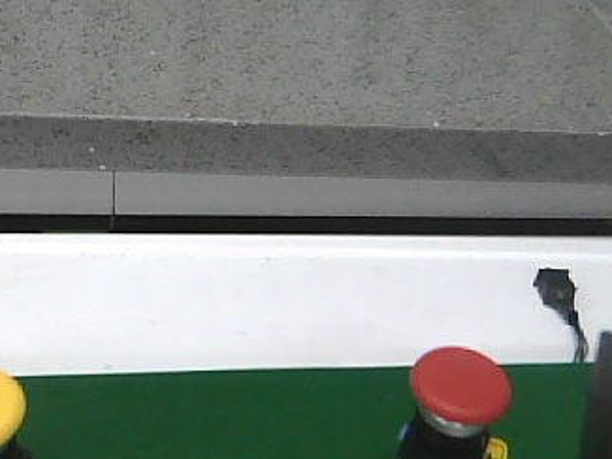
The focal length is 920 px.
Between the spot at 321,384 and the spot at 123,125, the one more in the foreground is the spot at 321,384.
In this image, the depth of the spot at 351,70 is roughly 62.9 cm.
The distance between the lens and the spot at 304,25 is 67.1 cm.
